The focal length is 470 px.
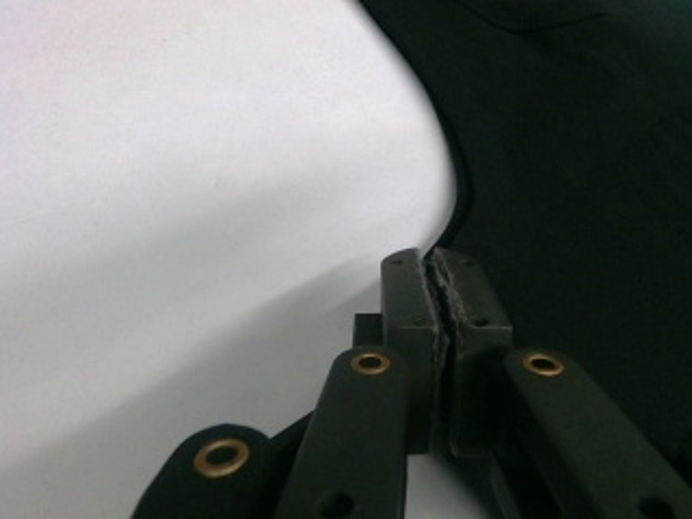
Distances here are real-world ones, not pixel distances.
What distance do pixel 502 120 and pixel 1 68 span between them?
162mm

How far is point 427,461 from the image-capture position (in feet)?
0.33

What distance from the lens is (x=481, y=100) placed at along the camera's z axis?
0.17 meters

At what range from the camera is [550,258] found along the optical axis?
144 mm

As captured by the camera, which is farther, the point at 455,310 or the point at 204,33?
the point at 204,33

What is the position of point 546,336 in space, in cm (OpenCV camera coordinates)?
(5.5, 2.1, 12.4)

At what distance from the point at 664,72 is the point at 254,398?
0.764 feet

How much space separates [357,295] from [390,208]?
0.03 meters

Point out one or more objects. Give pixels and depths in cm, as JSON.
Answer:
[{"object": "black fabric", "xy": [662, 217], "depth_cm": 16.3}]

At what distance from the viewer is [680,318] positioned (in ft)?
0.47

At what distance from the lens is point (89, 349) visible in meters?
0.11

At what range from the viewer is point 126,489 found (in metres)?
0.10

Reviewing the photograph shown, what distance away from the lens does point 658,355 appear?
13.4 cm

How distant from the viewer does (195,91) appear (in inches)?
6.12

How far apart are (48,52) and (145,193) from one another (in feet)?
0.20

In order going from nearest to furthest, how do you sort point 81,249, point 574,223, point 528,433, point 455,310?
point 528,433 < point 455,310 < point 81,249 < point 574,223

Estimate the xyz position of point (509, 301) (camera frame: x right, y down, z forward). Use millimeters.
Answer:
(46, 12, 128)

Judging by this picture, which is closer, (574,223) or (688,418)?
(688,418)
